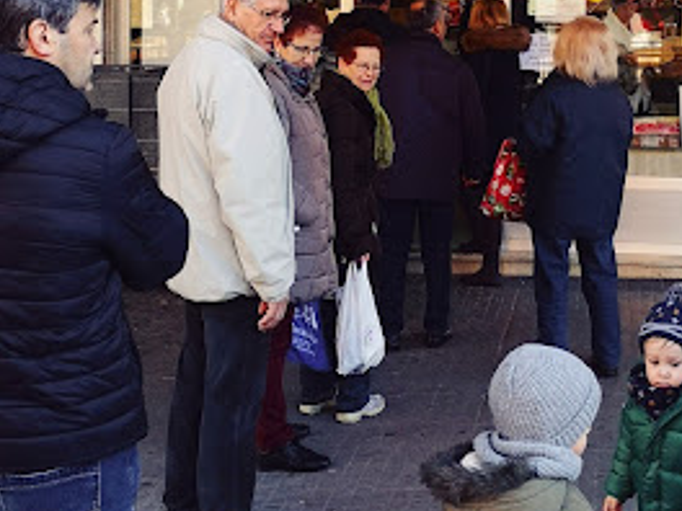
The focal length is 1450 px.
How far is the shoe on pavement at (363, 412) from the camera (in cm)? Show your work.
Edges: (337, 422), (384, 398)
Real size ≈ 23.2 cm
Apparent size = √((384 - 337)² + (422 - 398)²) = 53 px
Depth = focal length · real size / apparent size = 1450 · 23.2 / 53 = 634.7 cm
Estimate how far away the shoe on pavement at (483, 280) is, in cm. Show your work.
Edges: (460, 279), (501, 282)
Real size ≈ 25.8 cm
Apparent size = √((501 - 460)² + (282 - 279)²) = 41 px
Depth = focal length · real size / apparent size = 1450 · 25.8 / 41 = 912.4 cm
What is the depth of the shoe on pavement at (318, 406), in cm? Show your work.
Edges: (297, 408), (333, 404)
Real size ≈ 16.1 cm
Apparent size = √((333 - 297)² + (408 - 404)²) = 36 px
Depth = focal length · real size / apparent size = 1450 · 16.1 / 36 = 648.5 cm
